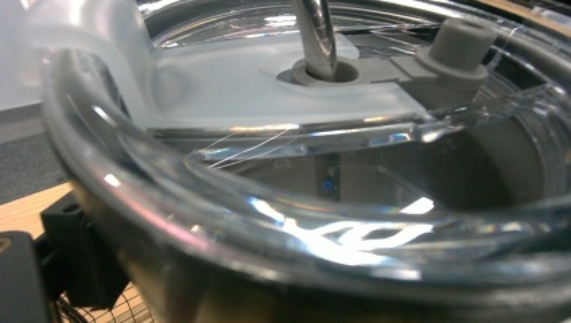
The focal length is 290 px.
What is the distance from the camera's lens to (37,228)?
0.991ft

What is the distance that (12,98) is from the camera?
4.398 ft

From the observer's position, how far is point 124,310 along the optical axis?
25.0 centimetres

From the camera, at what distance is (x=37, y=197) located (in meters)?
0.331
